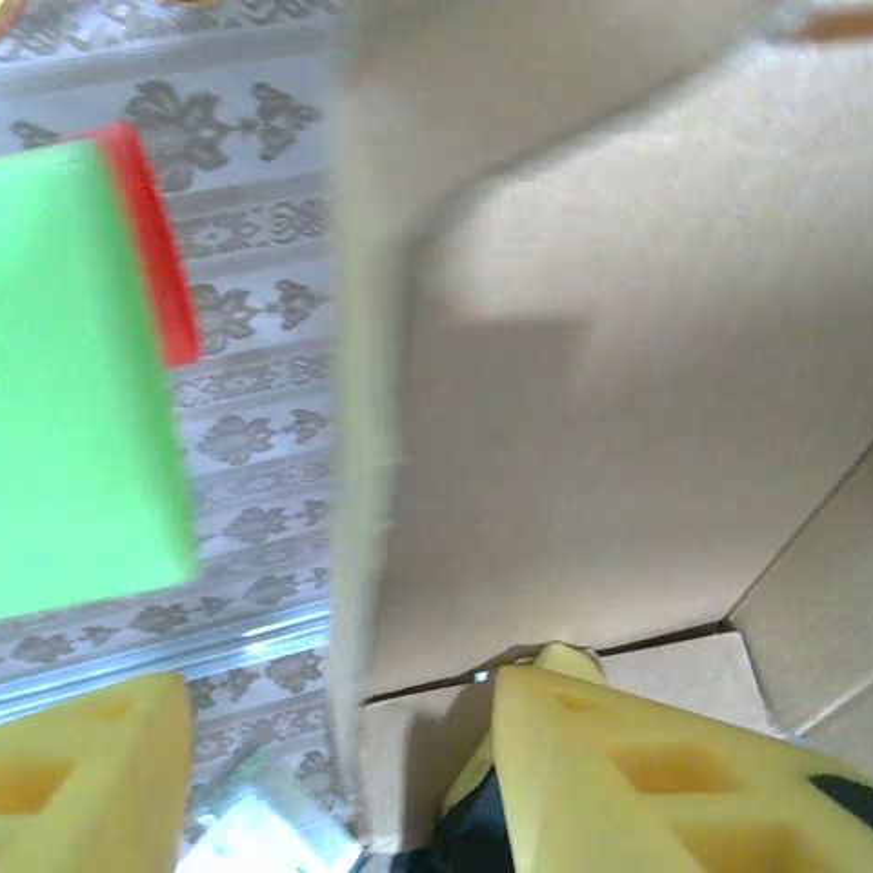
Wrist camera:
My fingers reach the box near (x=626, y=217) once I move 1.7 inches to the right, 2.2 inches up and 1.5 inches forward.
